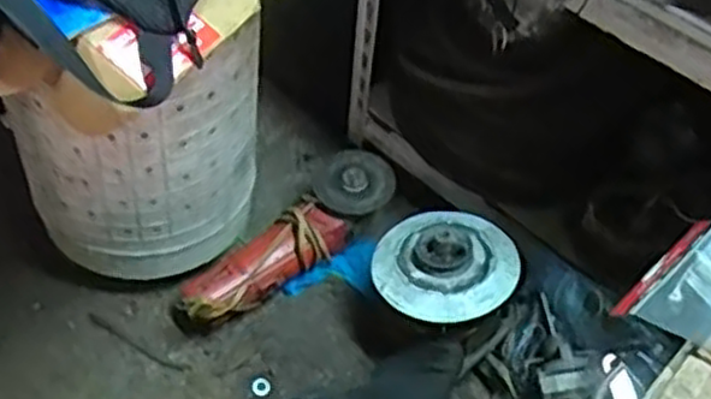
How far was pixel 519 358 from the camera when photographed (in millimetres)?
906

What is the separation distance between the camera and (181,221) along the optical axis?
89.1 centimetres

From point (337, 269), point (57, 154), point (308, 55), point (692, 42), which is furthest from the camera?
point (308, 55)

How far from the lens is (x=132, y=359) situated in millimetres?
925

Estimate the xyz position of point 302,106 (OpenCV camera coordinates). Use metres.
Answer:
(-0.077, -0.135, 1.223)

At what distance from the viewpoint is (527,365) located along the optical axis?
0.889 metres

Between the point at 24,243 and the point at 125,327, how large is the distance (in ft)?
0.662

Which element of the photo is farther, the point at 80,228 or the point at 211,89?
the point at 80,228

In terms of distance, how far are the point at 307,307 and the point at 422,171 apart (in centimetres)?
28.0

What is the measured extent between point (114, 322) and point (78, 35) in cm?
46.5

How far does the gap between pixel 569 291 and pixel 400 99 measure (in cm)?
32.6

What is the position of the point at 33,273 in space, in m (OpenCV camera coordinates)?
(-0.386, 0.089, 1.016)

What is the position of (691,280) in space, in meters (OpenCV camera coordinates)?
(0.237, 0.057, 0.596)

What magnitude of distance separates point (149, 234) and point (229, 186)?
97 mm

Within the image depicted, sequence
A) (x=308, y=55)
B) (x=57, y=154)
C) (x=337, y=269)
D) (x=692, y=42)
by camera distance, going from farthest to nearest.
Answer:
(x=308, y=55) > (x=337, y=269) > (x=57, y=154) > (x=692, y=42)

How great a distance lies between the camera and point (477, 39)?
3.013ft

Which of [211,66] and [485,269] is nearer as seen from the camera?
[211,66]

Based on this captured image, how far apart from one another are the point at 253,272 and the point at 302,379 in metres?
0.131

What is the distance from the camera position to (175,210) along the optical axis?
87.1 centimetres

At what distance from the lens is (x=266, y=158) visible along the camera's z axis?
1121 millimetres

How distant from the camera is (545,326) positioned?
0.912 m

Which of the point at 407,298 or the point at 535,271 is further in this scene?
the point at 535,271

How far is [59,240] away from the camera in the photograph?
91.4 centimetres
